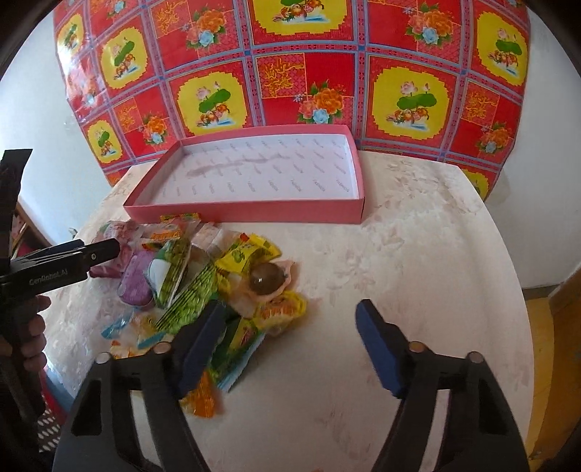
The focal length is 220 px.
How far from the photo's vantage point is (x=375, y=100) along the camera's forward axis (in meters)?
0.24

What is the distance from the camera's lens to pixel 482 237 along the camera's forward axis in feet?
0.56

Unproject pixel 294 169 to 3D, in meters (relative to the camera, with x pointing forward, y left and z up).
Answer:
(0.272, -0.004, 0.093)

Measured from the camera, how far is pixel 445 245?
0.580 feet

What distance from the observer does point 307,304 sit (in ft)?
0.53

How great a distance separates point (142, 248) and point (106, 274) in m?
0.06

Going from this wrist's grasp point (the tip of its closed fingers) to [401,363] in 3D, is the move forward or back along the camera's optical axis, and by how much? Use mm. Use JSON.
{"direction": "back", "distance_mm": 66}

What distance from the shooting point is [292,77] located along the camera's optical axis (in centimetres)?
23.9

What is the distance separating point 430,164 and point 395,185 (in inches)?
4.09

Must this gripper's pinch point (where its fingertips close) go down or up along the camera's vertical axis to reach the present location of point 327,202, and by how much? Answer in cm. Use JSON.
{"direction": "up", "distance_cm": 7.1}

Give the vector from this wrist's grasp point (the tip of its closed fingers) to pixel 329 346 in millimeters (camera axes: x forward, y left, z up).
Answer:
(11, -26, -35)

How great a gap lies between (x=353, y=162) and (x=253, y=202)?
4.96 inches

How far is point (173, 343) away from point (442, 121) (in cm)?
38.0

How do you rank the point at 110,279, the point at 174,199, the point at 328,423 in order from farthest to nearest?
the point at 174,199, the point at 110,279, the point at 328,423

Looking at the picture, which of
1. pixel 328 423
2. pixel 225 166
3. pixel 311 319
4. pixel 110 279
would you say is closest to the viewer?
pixel 328 423

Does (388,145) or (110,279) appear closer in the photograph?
(110,279)

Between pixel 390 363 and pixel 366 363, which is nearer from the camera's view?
pixel 390 363

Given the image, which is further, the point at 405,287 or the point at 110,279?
the point at 110,279

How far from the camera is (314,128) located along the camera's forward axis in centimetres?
29.7

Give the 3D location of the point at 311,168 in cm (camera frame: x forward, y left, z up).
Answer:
(27.0, -2.6, 9.4)

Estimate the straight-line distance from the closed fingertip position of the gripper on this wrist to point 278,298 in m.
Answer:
0.03

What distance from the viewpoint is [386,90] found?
0.745 feet

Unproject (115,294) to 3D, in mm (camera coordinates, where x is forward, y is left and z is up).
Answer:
(177, 186, -54)

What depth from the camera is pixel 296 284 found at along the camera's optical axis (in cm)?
17.4

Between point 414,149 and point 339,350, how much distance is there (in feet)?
1.02

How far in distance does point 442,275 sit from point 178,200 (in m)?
0.30

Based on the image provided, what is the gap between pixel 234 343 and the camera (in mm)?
124
